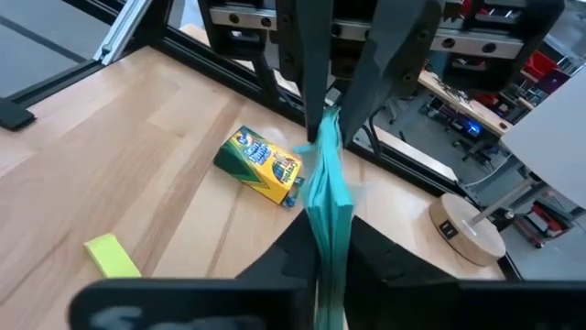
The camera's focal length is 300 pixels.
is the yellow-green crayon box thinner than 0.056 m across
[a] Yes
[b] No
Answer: [b] No
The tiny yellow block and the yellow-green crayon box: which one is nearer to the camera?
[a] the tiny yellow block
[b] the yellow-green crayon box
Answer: [a] the tiny yellow block
